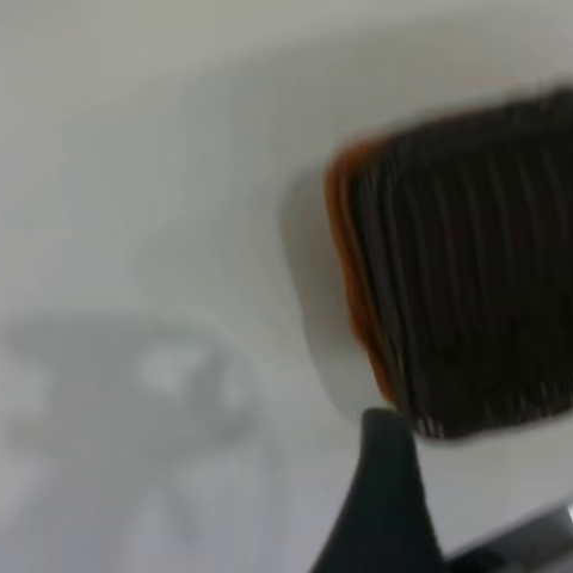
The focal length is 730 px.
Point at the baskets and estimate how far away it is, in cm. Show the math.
Pixel: (518, 251)
Endpoints: (490, 106), (562, 413)
Apparent size = √((562 − 490)² + (413 − 106)²) = 315 px
True size ≈ 21.1 cm
Distance = focal length × true size / apparent size = 730 × 21.1 / 315 = 48.9 cm
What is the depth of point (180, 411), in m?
0.541
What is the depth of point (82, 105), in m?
0.544
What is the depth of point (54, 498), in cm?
51.9
